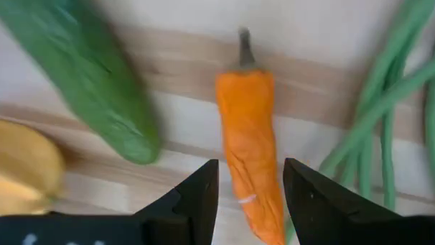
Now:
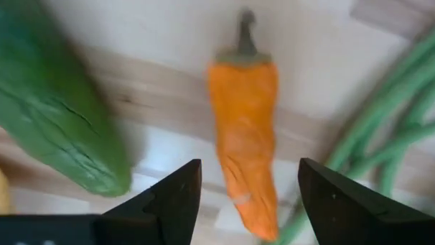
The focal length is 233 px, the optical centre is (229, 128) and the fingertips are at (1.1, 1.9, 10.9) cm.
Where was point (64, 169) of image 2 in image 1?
[107, 134]
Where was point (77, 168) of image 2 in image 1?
[117, 132]
